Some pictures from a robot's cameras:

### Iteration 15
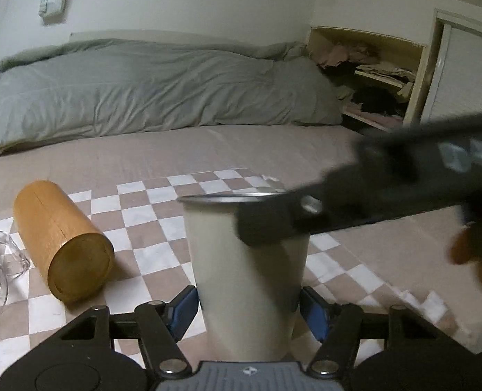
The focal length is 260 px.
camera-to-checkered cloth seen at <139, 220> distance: 285 mm
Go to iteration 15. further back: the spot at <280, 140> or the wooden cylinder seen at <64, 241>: The spot at <280, 140>
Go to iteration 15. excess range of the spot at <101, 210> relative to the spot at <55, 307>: 127 mm

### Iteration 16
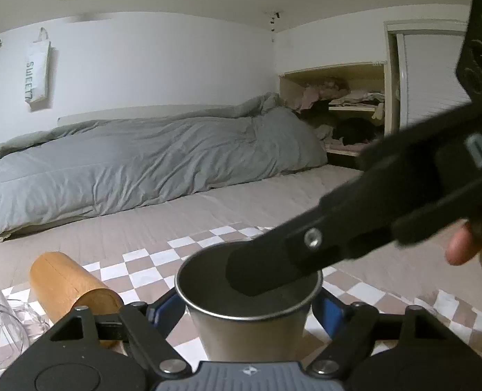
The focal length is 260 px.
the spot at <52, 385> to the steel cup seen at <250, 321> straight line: 80 mm
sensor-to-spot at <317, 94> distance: 1549 mm
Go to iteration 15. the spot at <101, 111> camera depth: 753 mm
